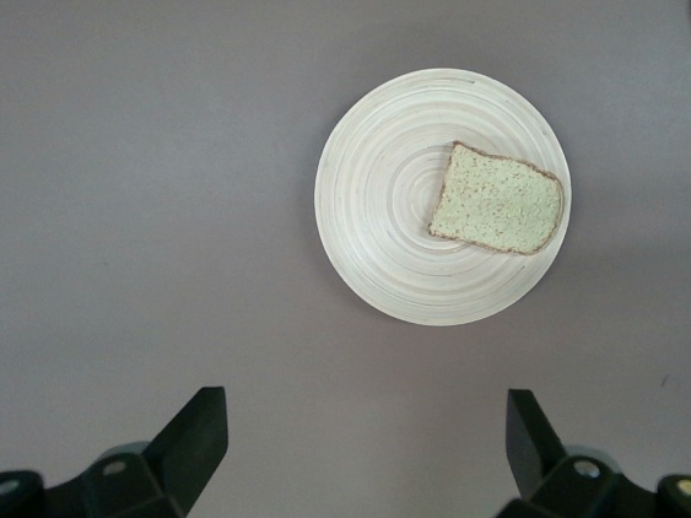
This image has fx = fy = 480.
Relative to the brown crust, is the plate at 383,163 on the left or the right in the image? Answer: left
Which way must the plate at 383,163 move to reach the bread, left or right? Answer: right
